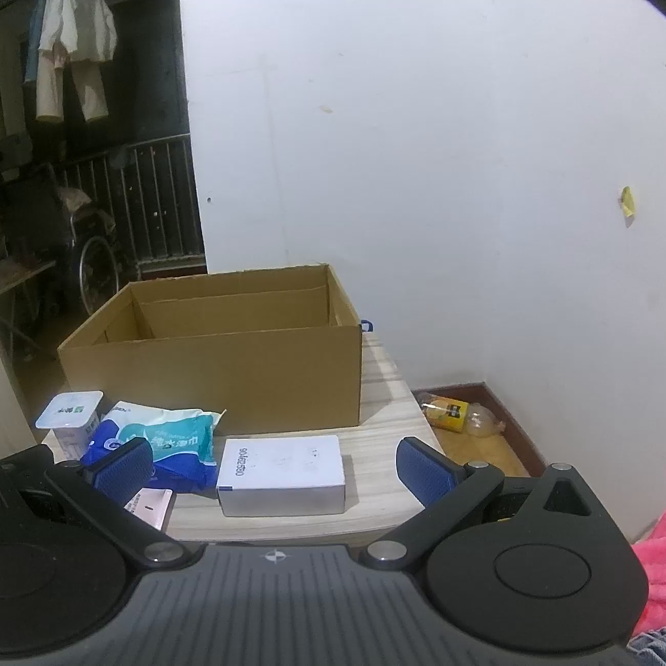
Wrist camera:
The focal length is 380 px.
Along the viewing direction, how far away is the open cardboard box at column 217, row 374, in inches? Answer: 15
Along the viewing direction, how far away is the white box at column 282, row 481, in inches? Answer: 11
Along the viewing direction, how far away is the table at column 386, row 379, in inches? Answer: 18
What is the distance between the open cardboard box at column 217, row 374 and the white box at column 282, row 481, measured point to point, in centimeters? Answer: 14
